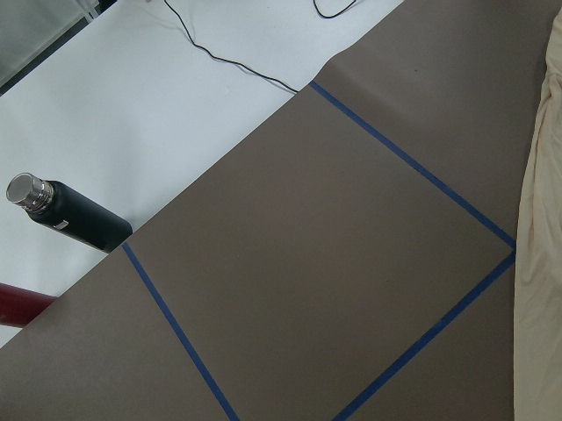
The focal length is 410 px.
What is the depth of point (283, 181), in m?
0.620
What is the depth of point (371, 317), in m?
0.514
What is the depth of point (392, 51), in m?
0.659
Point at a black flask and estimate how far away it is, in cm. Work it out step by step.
Location: (51, 203)
Endpoints: (59, 231), (77, 193)
Apparent size = sqrt((77 - 59)^2 + (231 - 193)^2) = 42 px
Actual size ≈ 6.6 cm
Depth = focal length * actual size / apparent size = 410 * 6.6 / 42 = 64.4 cm
